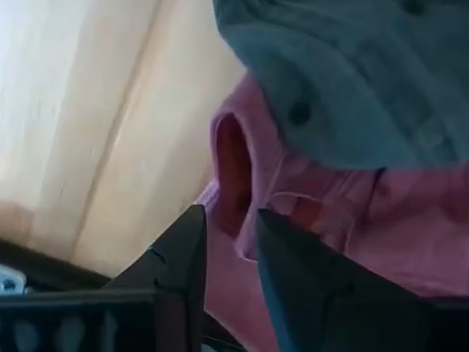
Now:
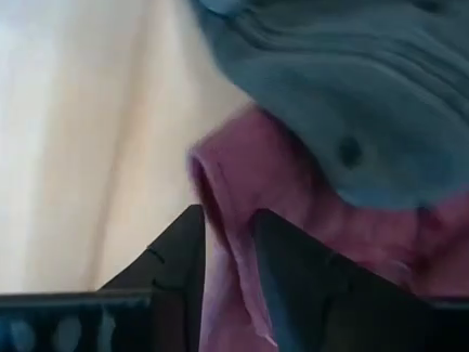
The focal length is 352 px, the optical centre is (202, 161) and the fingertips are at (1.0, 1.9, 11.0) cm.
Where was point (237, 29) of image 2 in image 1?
out of view
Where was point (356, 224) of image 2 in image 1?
[316, 171]
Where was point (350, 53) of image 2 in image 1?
[322, 37]
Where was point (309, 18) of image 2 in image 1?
out of view
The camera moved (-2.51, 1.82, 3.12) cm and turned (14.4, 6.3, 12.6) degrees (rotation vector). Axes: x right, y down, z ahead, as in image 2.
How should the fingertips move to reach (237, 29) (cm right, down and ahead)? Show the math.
Match in image 1: out of view, so can't triangulate
Depth ≈ 12.8 cm
Right of the camera = (x − centre x) × depth / focal length = (237 − 202) × 12.8 / 352 = 1.3 cm
Down from the camera = (y − centre y) × depth / focal length = (29 − 161) × 12.8 / 352 = -4.8 cm
From the fingertips = (right, down, depth) − fingertips = (1.3, -4.8, 12.8) − (1.0, 1.9, 11.0) = (0.3, -6.7, 1.8) cm
Would closing now pinch that exact spot? no
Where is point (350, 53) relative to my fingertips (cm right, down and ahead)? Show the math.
Match in image 1: (322, 37)
Lens distortion: small
Corrected for the turn = (322, 37) rotated by (-14.4, -6.3, -12.6) degrees = (257, 115)
Shift in x = 257 − 350 = -93 px
Pixels from centre = 257 − 202 = 55 px
Depth = (focal length × move right − pixels from centre × move ahead) / shift = (352 × (-2.51) − 55 × 3.12) / (-93) = (-883.52 − 171.6) / (-93) = -1055.12 / (-93) = 11.3 cm
Right of the camera = (x − centre x) × depth / focal length = (350 − 202) × 11.3 / 352 = 4.8 cm
Down from the camera = (y − centre y) × depth / focal length = (53 − 161) × 11.3 / 352 = -3.5 cm
From the fingertips = (right, down, depth) − fingertips = (4.8, -3.5, 11.3) − (1.0, 1.9, 11.0) = (3.8, -5.4, 0.3) cm
Would closing now pinch that exact spot? no
